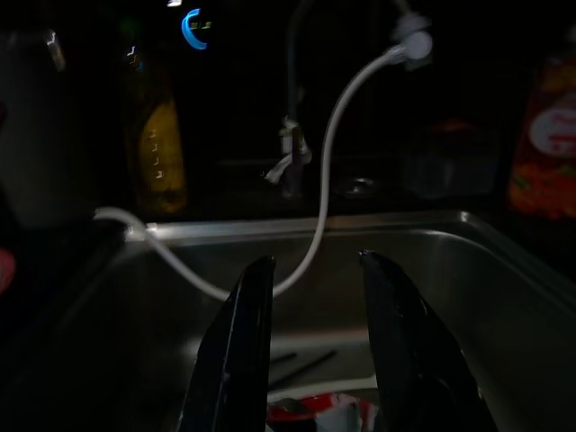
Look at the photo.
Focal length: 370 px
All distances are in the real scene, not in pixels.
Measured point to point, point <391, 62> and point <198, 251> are 35.0 centimetres apart.
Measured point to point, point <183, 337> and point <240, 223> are 19.5 centimetres apart.
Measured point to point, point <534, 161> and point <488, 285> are 16.8 centimetres apart.
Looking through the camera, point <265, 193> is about 58.6 centimetres away.
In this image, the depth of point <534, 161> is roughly 45.6 centimetres.
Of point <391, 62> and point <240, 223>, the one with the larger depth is point <240, 223>.
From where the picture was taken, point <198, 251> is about 51.9 centimetres away.
